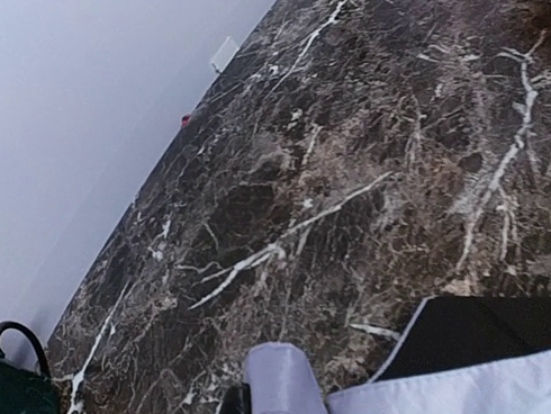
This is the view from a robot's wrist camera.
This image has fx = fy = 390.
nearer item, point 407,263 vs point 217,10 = point 407,263
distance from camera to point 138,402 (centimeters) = 23.8
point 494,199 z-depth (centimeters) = 20.1
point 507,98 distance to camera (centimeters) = 23.4
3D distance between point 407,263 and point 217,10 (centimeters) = 48.3
